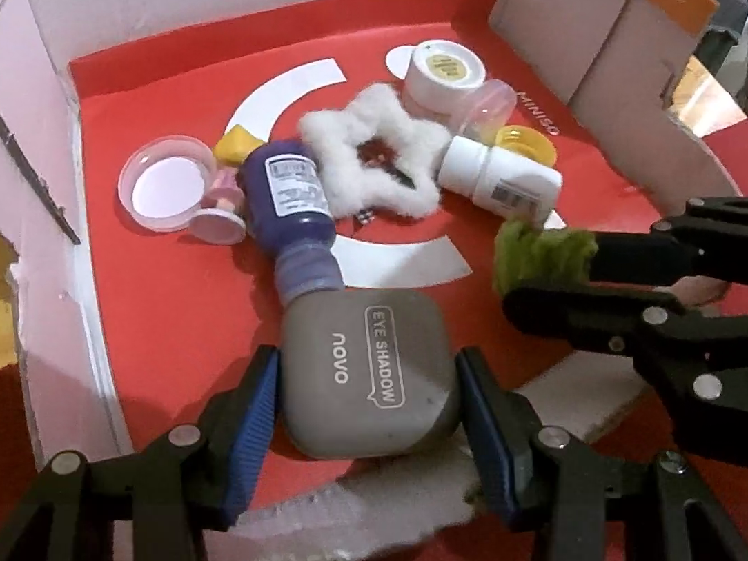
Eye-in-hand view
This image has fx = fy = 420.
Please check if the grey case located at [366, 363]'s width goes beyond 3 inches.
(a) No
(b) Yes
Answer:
(a) No
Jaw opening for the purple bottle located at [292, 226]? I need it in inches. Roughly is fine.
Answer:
1 inch.
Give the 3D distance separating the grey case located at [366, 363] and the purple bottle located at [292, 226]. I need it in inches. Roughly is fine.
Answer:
2 inches.
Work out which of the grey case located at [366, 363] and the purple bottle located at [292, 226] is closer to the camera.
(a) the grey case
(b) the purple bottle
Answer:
(a) the grey case
